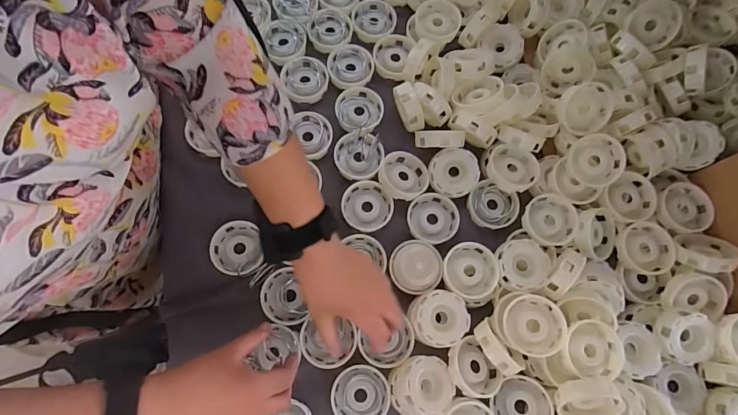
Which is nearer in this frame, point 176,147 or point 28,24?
point 28,24

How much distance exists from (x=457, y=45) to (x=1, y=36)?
1.896 ft

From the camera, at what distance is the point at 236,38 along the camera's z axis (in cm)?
28.0

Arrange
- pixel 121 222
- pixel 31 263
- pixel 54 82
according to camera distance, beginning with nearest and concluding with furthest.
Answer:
pixel 54 82, pixel 31 263, pixel 121 222

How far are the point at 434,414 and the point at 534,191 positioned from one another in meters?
0.31

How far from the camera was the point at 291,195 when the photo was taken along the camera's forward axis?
342mm

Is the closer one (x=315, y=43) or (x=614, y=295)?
(x=614, y=295)

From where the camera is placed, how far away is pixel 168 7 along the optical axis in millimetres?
237

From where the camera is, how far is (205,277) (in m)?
0.49

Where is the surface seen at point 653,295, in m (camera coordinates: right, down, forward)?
(0.368, 0.114, 0.508)

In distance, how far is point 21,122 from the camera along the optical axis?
0.20 metres

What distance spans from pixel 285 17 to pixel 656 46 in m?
0.55

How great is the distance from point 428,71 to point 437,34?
0.234 feet

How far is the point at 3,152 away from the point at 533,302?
1.580 feet

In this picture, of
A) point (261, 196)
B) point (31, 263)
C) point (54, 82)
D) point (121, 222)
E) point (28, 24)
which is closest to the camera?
point (28, 24)

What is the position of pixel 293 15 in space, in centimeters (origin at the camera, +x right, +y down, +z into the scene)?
(-11.5, -29.4, 60.0)

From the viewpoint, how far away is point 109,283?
0.47 metres

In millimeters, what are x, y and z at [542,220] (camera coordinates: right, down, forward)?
(225, 17, 510)

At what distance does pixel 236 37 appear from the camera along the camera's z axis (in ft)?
0.92

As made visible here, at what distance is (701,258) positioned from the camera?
470 mm

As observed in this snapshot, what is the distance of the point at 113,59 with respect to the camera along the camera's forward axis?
21.8 cm

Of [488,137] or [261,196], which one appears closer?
[261,196]

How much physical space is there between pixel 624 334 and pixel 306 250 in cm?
39.0
